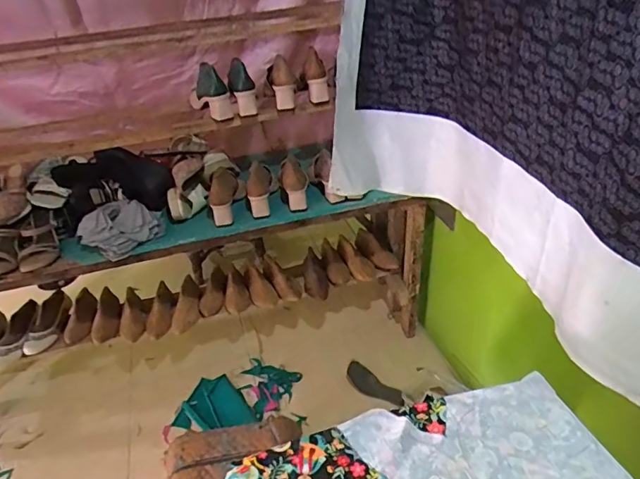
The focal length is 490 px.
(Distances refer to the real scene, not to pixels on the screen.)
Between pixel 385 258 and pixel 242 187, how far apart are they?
0.560m

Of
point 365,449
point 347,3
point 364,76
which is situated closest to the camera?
point 365,449

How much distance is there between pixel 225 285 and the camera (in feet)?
5.228

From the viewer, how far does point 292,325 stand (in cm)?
183.1

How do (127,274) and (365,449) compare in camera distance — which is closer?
(365,449)

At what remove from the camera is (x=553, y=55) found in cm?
84.2

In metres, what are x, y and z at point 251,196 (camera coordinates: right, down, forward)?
(-0.177, -0.113, 1.288)

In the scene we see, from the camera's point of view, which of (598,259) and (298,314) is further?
(298,314)

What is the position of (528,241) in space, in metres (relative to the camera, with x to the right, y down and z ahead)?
(0.421, 0.004, 1.001)

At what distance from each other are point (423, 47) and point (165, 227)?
779 mm

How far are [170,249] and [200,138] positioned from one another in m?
0.317

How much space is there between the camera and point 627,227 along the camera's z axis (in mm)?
702

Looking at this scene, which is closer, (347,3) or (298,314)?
(347,3)

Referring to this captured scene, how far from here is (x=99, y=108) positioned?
1430 mm

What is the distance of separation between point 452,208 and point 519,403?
716 millimetres

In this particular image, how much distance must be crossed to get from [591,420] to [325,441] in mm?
624

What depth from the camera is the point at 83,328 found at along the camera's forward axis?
1.503m

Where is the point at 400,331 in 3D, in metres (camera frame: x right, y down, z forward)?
(0.286, 0.326, 1.752)

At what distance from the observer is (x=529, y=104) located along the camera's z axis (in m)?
0.929

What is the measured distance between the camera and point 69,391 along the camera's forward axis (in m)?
1.660

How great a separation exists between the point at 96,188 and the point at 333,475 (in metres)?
1.003

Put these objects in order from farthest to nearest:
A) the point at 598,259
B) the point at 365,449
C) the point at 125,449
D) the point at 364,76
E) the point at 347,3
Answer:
the point at 125,449
the point at 364,76
the point at 347,3
the point at 598,259
the point at 365,449

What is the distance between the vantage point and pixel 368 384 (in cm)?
154.6
